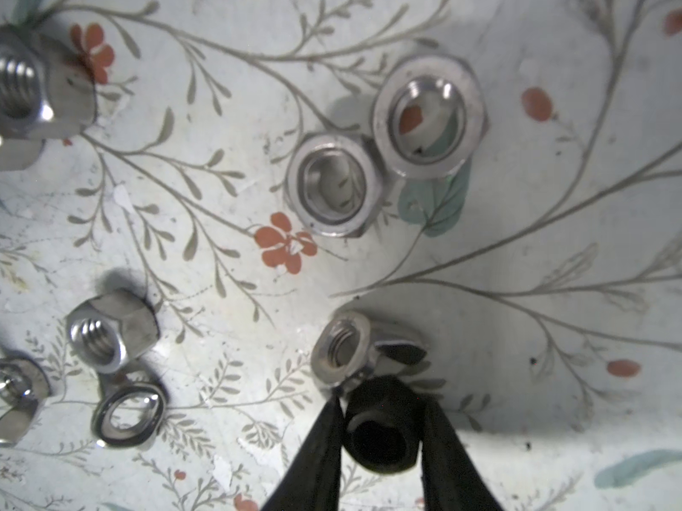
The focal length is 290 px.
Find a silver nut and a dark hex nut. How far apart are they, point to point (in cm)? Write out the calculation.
Silver nut: pixel (111, 325), depth ≈ 9.4 cm
Dark hex nut: pixel (384, 412), depth ≈ 8.0 cm
Difference in the image plane ≈ 9.1 cm
Depth difference = 9.4 - 8.0 = 1.4 cm
Straight-line distance = √(difference in the image plane² + depth difference²) = √(9.1² + 1.4²) = 9.2 cm
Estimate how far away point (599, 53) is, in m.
0.063
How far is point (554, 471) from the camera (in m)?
0.093
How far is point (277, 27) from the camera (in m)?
0.073
